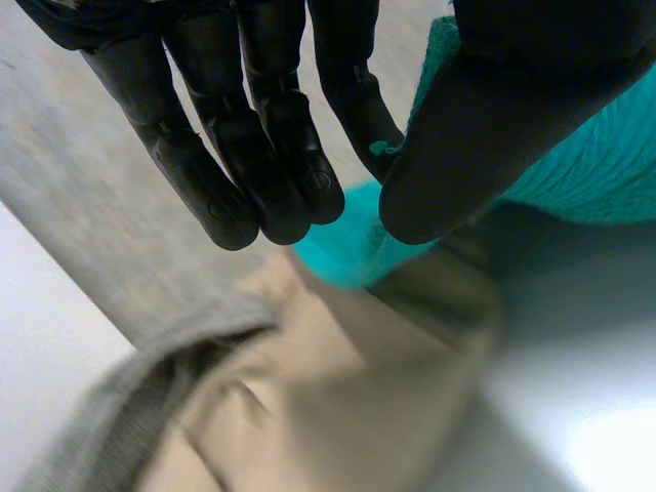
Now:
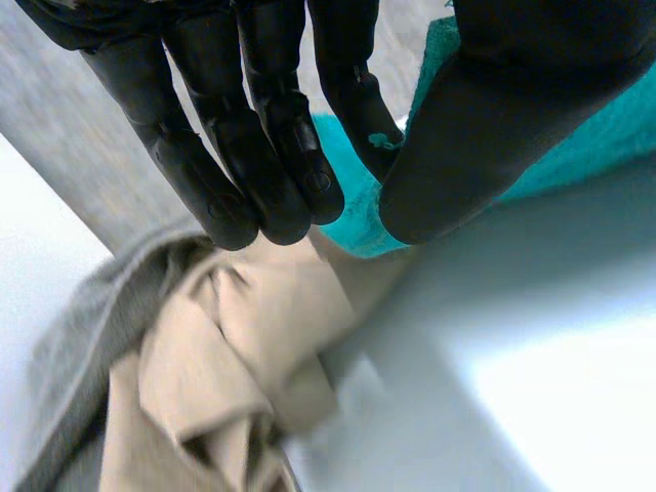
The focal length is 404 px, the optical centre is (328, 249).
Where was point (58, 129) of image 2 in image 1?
[85, 221]
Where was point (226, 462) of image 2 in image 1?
out of view
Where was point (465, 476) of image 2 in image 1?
out of view
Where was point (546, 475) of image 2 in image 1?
out of view
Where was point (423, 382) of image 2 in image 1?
out of view
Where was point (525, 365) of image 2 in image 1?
out of view
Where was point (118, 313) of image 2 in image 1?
[108, 444]
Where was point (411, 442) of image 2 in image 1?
out of view
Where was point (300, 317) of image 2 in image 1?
[344, 462]
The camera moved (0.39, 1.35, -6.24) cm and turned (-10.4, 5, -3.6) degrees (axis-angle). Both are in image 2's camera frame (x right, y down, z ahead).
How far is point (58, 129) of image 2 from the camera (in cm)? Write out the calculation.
Same point in image 1: (85, 221)
Lens distortion: small
Corrected for the turn = (85, 221) rotated by (10.4, -5, 3.6) degrees = (29, 123)
Shift in x = 29 - 58 = -29 px
Pixels from centre = 29 - 328 = -299 px
Depth = (focal length * move right - pixels from centre * move ahead) / shift = (404 * 0.39 - (-299) * (-6.24)) / (-29) = (157.56 - 1865.76) / (-29) = -1708.2 / (-29) = 58.9 cm
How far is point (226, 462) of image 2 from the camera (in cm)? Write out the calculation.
Same point in image 1: out of view, so can't triangulate
Depth: about 18.4 cm
